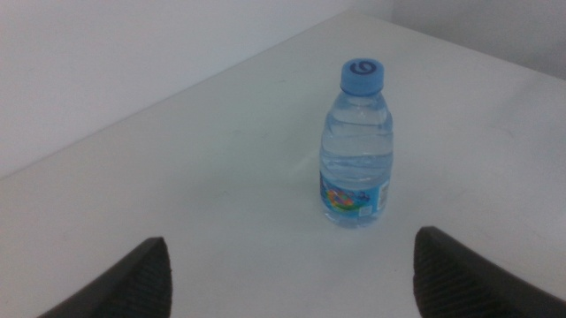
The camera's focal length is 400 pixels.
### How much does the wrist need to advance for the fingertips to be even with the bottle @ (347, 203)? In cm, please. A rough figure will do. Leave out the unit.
23

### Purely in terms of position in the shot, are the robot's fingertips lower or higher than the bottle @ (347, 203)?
lower

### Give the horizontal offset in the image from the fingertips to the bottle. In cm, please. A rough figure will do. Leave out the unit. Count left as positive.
-6

